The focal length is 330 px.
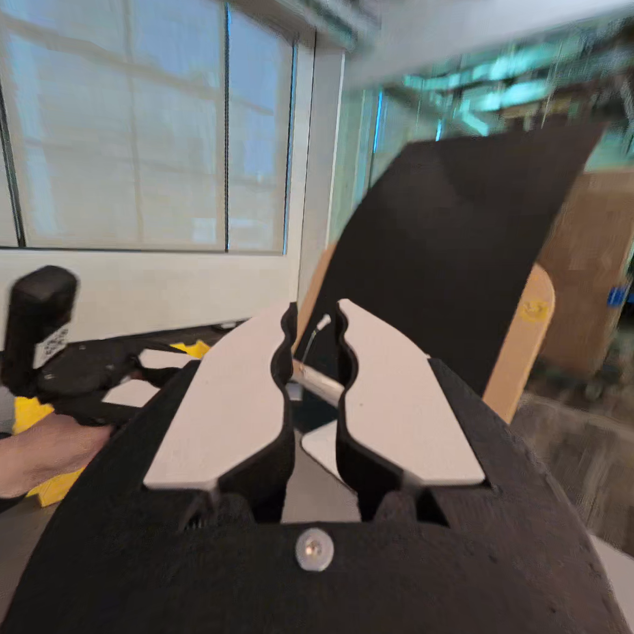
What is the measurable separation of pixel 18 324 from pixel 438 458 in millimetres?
297

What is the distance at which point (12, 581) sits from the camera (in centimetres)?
31.3

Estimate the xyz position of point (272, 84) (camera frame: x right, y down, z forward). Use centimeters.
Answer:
(-43.3, -227.2, 325.2)

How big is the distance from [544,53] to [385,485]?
4086mm

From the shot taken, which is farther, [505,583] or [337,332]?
[337,332]

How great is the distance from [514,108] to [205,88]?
424.7cm

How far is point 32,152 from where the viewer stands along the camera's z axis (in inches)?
88.48

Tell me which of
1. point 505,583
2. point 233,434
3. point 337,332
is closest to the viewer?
point 505,583

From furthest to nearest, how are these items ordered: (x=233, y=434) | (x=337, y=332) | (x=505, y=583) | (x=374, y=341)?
(x=337, y=332) → (x=374, y=341) → (x=233, y=434) → (x=505, y=583)

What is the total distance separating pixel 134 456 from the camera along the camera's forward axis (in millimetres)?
68

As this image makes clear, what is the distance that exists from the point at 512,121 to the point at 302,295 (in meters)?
4.174

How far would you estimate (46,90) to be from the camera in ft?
7.287

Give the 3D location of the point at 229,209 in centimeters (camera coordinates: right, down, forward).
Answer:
(-86.3, -105.9, 326.4)

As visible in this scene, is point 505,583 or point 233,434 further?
point 233,434

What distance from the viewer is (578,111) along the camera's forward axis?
490.7cm

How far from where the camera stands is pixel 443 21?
2539 millimetres

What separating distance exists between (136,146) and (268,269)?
5.168ft

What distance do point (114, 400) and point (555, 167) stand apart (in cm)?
51.9

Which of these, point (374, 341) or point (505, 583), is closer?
point (505, 583)

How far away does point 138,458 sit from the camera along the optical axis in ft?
0.223

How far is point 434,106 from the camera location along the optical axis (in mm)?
4590

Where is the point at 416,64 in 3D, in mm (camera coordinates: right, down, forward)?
(828, -2090, 2748)

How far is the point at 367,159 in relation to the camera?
4.366m
